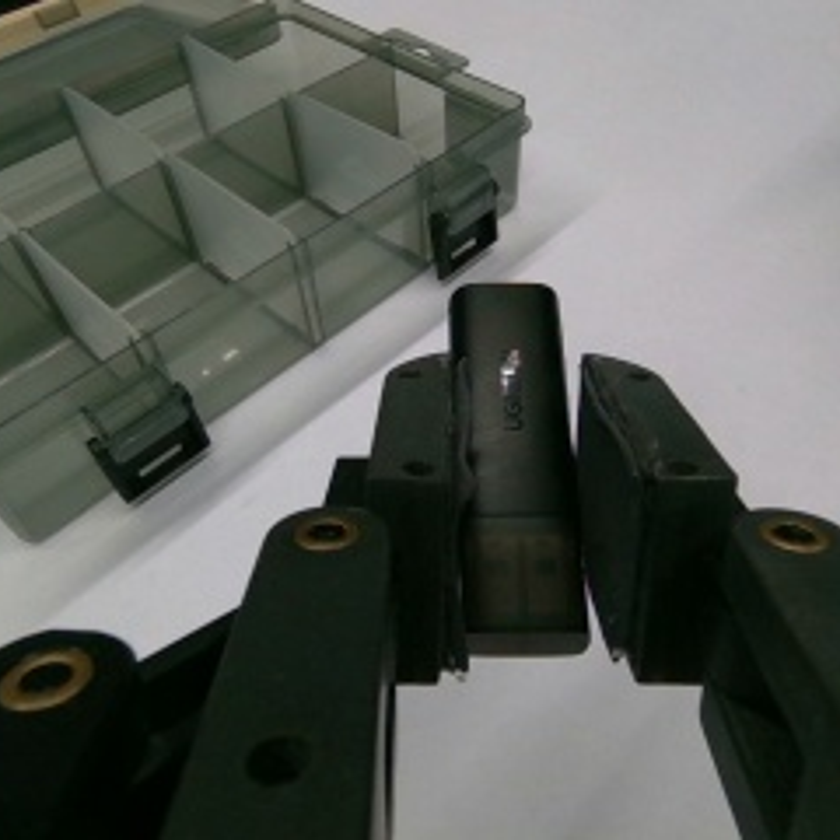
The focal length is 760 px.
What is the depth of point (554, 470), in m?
0.098
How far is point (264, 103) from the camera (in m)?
0.266
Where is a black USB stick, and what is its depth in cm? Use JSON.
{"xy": [519, 530], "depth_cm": 9.4}
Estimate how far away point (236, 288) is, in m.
0.192
